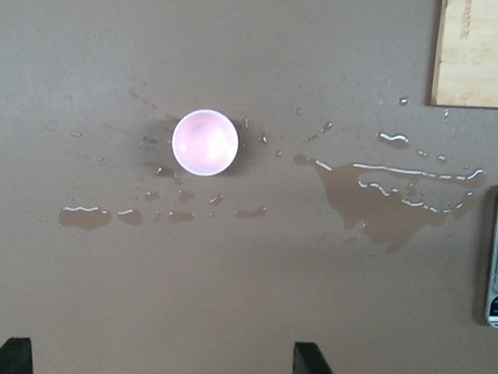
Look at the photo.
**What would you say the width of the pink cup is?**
7.9 cm

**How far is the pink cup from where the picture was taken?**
55.2 cm

